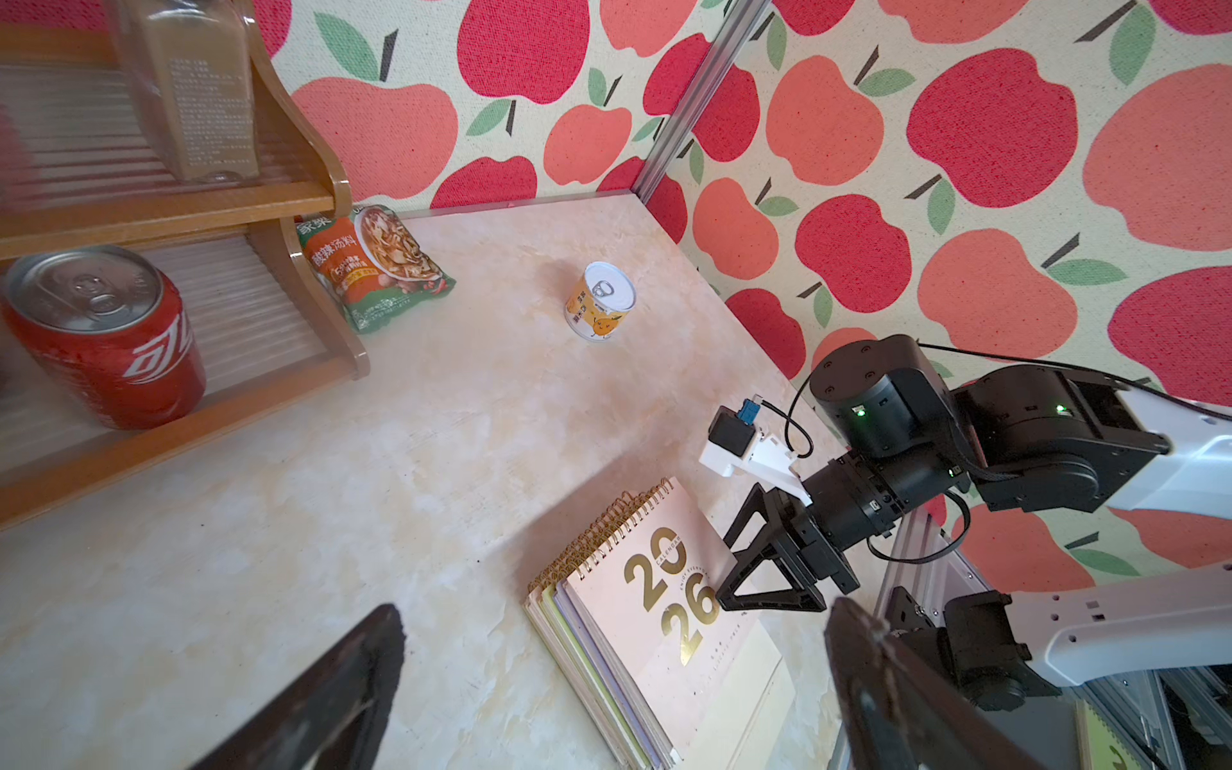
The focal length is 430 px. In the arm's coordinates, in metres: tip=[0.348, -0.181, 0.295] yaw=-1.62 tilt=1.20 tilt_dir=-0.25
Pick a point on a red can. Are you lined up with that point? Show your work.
Red can: pixel (96, 316)
Spot straight below the gripper: (415, 708)
Gap right in the image ~ -0.209 m
Gap up in the image ~ 0.140 m
Image right, in the arm's axes = (cos(yaw), sin(yaw)) = (cos(-1.62), sin(-1.62)) = (-0.049, -0.999)
Image up, in the arm's axes = (-sin(yaw), cos(yaw)) = (0.999, -0.049)
Move = gap right * image right + gap up * image up = -0.209 * (-0.049, -0.999) + 0.140 * (0.999, -0.049) = (0.150, 0.202) m
New position = tip + move = (0.348, -0.181) + (0.150, 0.202) = (0.498, 0.021) m
Length of the move = sqrt(0.150**2 + 0.202**2) = 0.252 m
Lined up (within 0.02 m)? 0.252 >= 0.02, so no
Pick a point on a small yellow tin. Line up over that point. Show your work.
Small yellow tin: pixel (600, 303)
Spot straight below the gripper: (415, 708)
Gap right in the image ~ 0.105 m
Gap up in the image ~ 0.367 m
Image right, in the arm's axes = (cos(yaw), sin(yaw)) = (cos(-1.62), sin(-1.62)) = (-0.049, -0.999)
Image up, in the arm's axes = (-sin(yaw), cos(yaw)) = (0.999, -0.049)
Move = gap right * image right + gap up * image up = 0.105 * (-0.049, -0.999) + 0.367 * (0.999, -0.049) = (0.361, -0.123) m
New position = tip + move = (0.348, -0.181) + (0.361, -0.123) = (0.709, -0.304) m
Length of the move = sqrt(0.361**2 + (-0.123)**2) = 0.381 m
Lined up to begin with (within 0.02 m)? 0.381 >= 0.02, so no
